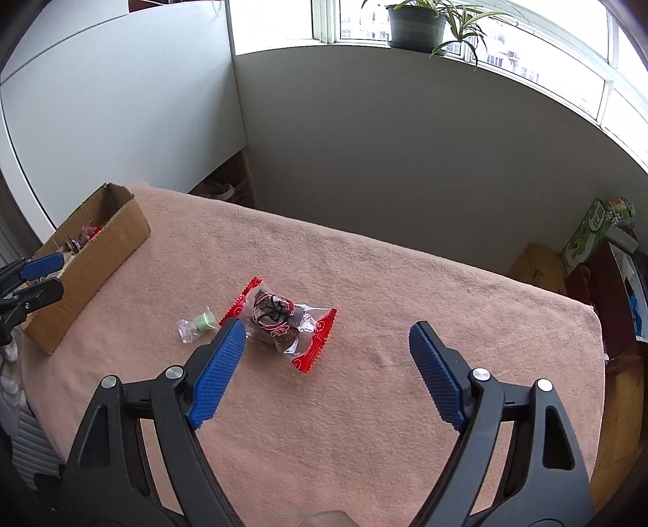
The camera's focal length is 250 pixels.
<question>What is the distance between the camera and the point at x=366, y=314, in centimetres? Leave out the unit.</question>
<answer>20.9</answer>
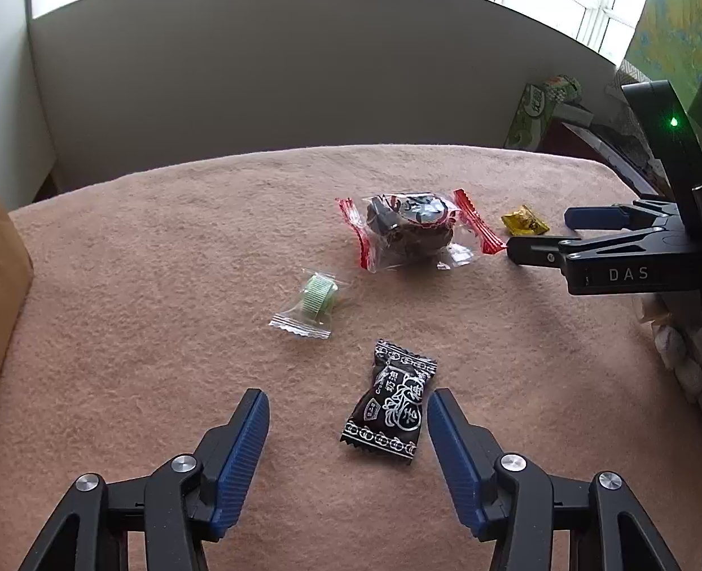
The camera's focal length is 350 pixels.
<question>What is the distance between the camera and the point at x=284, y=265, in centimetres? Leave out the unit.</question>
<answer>17.8</answer>
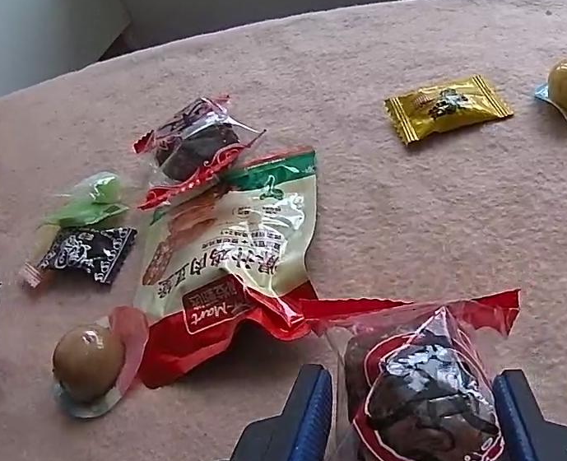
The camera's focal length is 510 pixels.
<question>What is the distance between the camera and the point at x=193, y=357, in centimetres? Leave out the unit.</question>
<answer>16.1</answer>
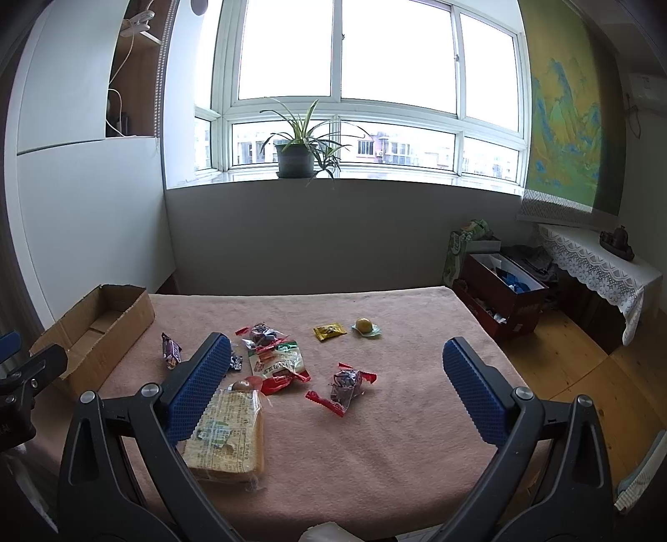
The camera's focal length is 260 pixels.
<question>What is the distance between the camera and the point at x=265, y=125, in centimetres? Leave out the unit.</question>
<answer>140.7</answer>
